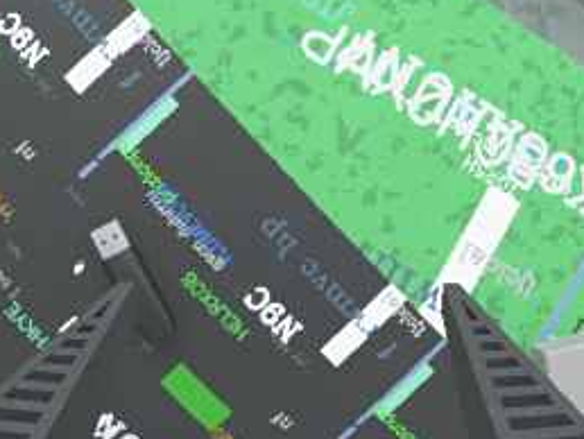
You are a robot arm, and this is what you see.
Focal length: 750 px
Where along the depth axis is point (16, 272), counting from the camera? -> 29.3 cm
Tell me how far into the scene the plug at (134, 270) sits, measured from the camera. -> 28.7 cm
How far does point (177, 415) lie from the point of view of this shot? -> 30.1 cm
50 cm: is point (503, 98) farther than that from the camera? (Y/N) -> N
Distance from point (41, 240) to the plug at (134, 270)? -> 4.2 cm
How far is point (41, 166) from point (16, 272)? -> 4.5 cm
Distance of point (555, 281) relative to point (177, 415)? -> 16.9 cm
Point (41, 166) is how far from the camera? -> 29.1 cm
